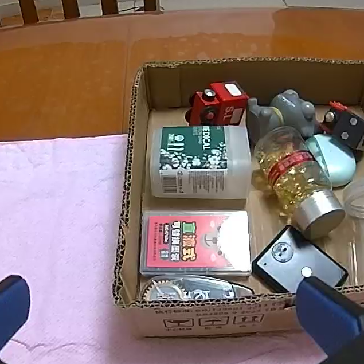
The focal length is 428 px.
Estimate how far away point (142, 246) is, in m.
0.340
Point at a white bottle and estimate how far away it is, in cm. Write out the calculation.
Location: (200, 161)
Endpoints: (148, 158), (250, 163)
Apparent span = sqrt((250 - 148)**2 + (163 - 158)**2) = 102 px
Actual span ~ 8.3 cm
Distance = focal length * actual span / apparent span = 428 * 8.3 / 102 = 34.8 cm
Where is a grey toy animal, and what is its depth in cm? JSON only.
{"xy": [289, 112], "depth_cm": 38.6}
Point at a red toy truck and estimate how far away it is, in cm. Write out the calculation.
Location: (218, 101)
Endpoints: (190, 103), (246, 103)
Apparent span = 246 - 190 = 56 px
Actual span ~ 5.4 cm
Distance = focal length * actual span / apparent span = 428 * 5.4 / 56 = 41.3 cm
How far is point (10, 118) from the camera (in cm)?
48.5
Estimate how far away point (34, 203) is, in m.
0.405
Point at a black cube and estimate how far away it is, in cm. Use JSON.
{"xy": [352, 130], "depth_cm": 36.3}
